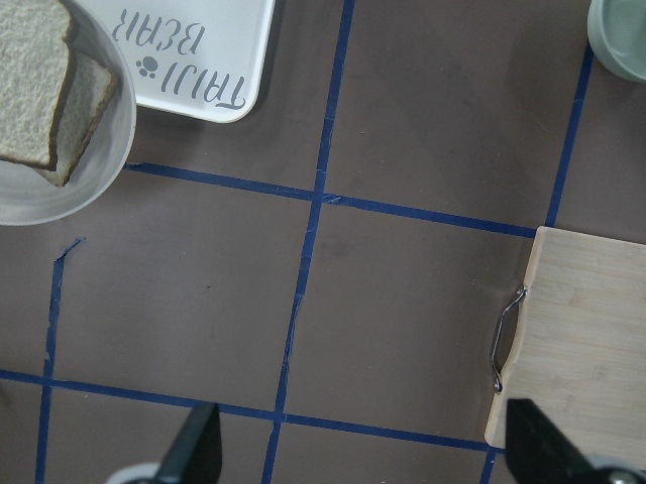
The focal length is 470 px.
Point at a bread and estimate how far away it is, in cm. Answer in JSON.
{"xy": [93, 81], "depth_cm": 33.6}
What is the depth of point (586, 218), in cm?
47.8
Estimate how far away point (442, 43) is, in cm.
45.0
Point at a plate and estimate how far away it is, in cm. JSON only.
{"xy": [30, 201], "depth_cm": 37.2}
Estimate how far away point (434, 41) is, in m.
0.45
